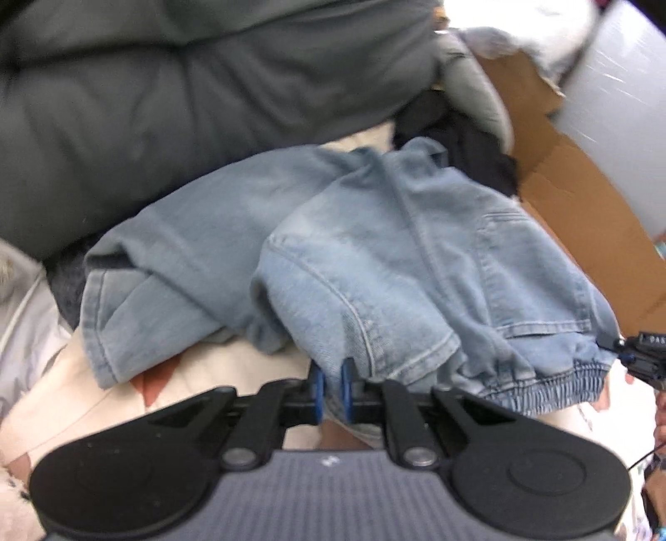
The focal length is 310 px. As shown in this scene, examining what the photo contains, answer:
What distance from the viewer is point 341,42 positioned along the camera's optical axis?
28.9cm

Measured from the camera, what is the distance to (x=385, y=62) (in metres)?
0.345

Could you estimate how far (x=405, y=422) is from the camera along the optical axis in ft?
0.240

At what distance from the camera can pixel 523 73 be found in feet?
1.543

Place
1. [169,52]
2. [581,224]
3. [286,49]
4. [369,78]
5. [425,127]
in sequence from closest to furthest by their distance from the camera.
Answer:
[169,52] < [286,49] < [369,78] < [425,127] < [581,224]

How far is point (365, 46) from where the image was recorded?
1.016 feet

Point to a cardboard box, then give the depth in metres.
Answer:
(583,187), 0.526 metres

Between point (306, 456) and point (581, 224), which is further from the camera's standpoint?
point (581, 224)

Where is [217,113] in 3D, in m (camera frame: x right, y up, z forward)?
(-0.121, 0.189, 0.268)

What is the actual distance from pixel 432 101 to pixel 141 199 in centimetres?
46.3

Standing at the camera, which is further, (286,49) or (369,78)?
(369,78)

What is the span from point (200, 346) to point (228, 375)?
36mm

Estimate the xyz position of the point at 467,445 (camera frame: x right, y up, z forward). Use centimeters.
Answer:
(3.2, -3.5, 6.0)

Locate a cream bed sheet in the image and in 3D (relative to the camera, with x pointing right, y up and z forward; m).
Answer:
(196, 375), at (-0.113, -0.069, 0.233)

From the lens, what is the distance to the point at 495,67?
1.658ft

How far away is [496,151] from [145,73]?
0.520 meters

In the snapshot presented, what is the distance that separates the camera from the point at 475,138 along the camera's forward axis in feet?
1.425

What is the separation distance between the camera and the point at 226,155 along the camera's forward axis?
0.318 meters

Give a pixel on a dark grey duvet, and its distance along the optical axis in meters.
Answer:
[167, 104], 0.217 meters

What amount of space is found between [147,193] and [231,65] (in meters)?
0.162
